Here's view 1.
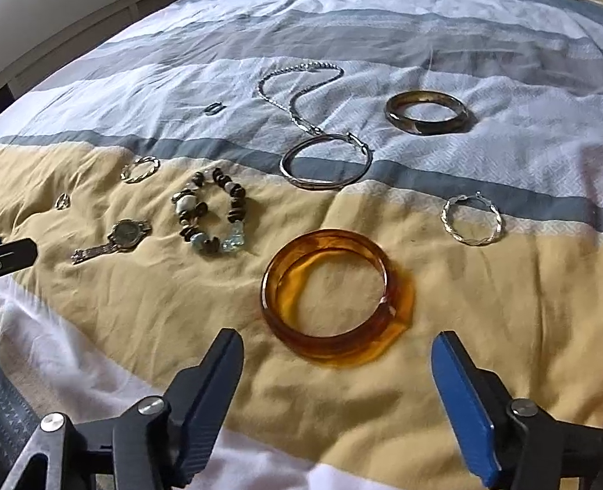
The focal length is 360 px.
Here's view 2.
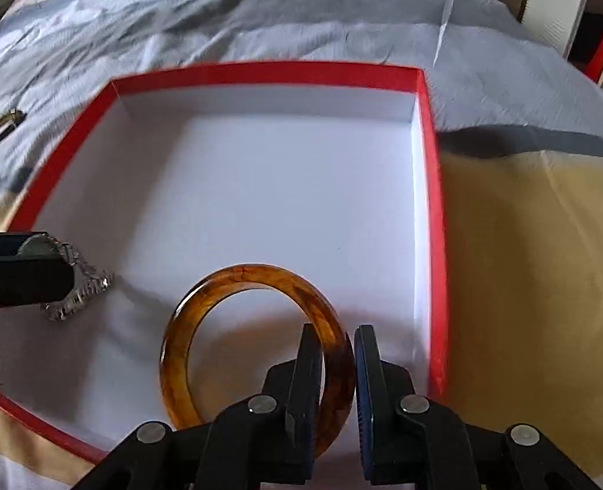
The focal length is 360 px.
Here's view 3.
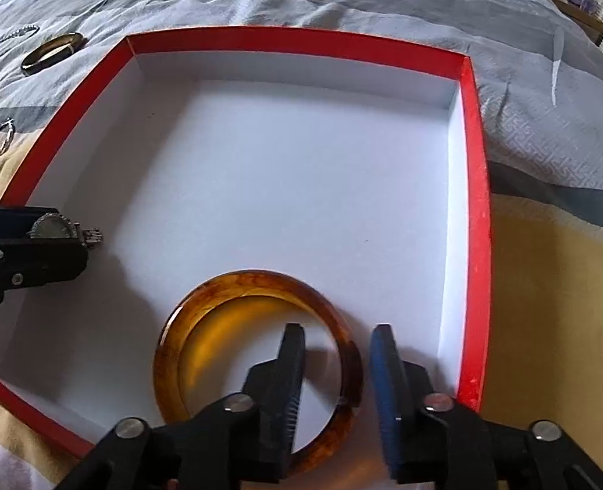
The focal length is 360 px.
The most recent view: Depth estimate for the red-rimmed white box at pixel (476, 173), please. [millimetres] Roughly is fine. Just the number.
124
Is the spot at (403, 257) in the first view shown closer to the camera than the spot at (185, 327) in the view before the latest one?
No.
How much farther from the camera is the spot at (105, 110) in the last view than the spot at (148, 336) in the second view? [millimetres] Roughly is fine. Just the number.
41
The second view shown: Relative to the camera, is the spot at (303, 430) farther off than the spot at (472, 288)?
No.
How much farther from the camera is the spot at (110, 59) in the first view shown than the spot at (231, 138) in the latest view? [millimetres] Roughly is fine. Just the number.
459
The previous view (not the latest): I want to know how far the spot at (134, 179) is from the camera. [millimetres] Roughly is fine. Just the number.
192
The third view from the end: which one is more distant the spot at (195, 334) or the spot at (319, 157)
spot at (319, 157)
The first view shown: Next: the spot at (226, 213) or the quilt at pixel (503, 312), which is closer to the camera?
quilt at pixel (503, 312)
